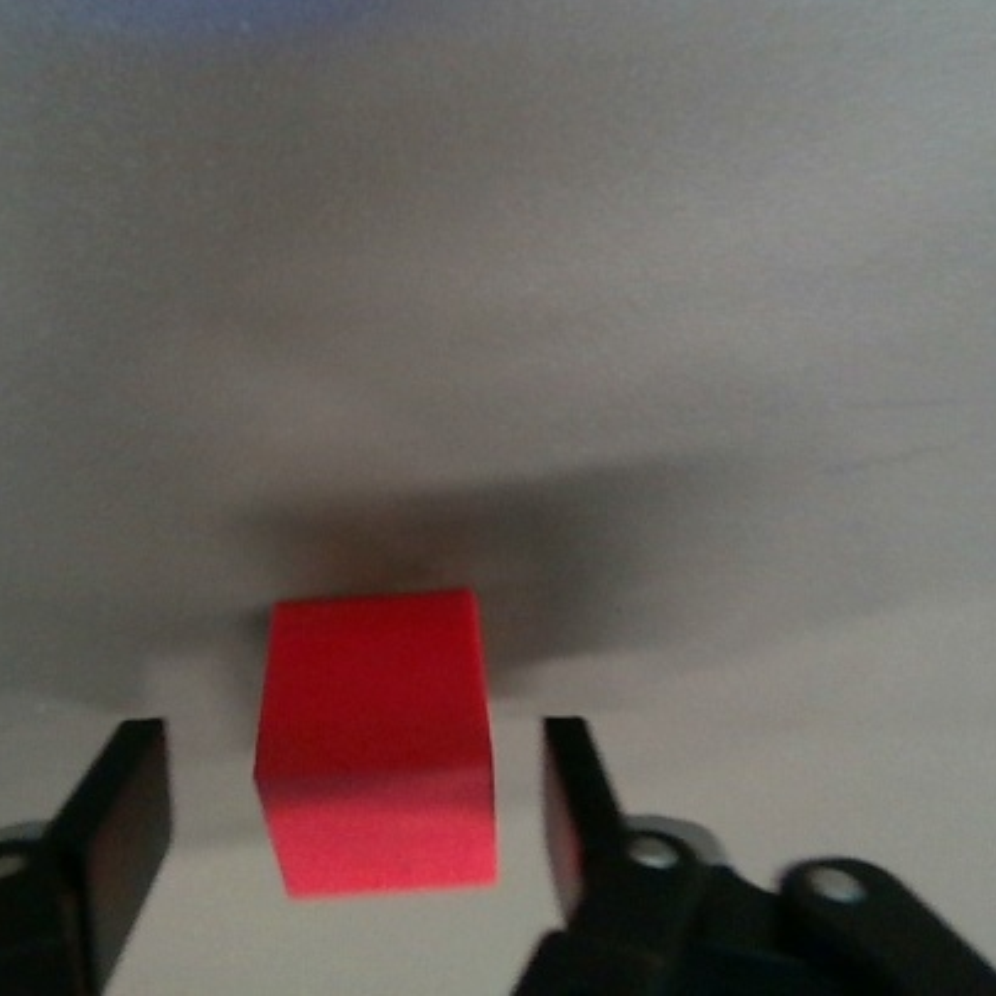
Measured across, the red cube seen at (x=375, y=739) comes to 3.6 centimeters.
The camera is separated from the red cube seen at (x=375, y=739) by 14.7 centimeters.
